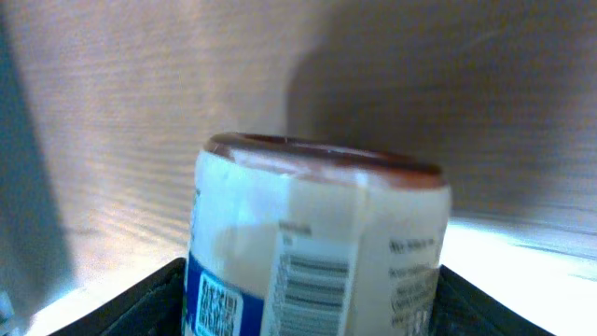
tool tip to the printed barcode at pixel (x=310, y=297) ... 1.4 in
